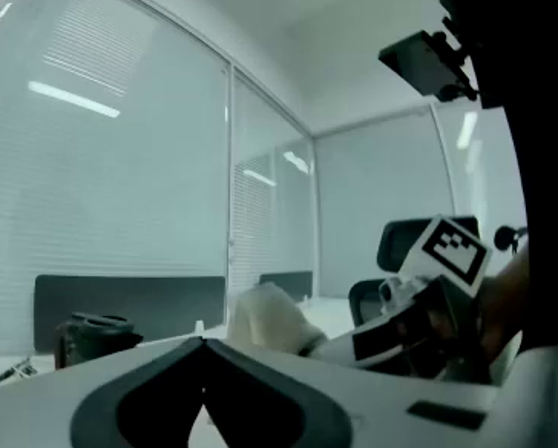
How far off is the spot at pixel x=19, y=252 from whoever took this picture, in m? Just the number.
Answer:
0.38
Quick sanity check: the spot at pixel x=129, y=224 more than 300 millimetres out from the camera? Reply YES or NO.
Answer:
YES
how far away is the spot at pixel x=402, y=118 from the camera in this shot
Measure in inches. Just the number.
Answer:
82
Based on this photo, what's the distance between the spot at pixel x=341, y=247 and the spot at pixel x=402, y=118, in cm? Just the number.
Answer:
132
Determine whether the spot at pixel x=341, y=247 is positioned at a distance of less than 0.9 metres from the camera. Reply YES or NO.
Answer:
NO
